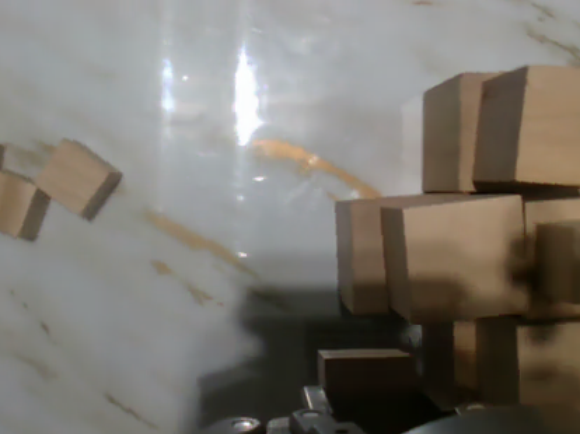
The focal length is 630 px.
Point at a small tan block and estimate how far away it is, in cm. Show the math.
Location: (10, 203)
Edge pixels: (0, 231), (20, 176)
Apparent span = √((20 − 0)² + (231 − 176)²) = 59 px
Actual span ≈ 3.1 cm
Distance = focal length × actual span ÷ apparent span = 630 × 3.1 ÷ 59 = 33.1 cm
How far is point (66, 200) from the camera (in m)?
0.338
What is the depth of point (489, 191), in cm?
30.2
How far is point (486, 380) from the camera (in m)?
0.308
